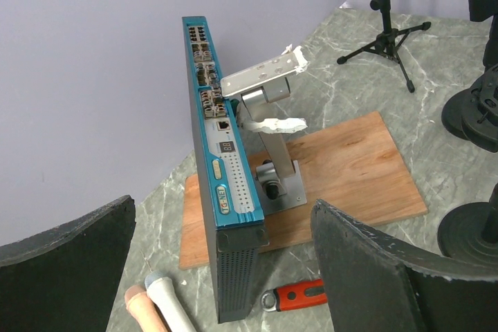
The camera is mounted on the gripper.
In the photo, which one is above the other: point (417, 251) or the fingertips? the fingertips
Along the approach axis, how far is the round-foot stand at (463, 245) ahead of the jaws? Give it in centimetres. 8.9 cm
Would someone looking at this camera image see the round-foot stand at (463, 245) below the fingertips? yes
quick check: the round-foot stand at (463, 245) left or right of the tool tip right
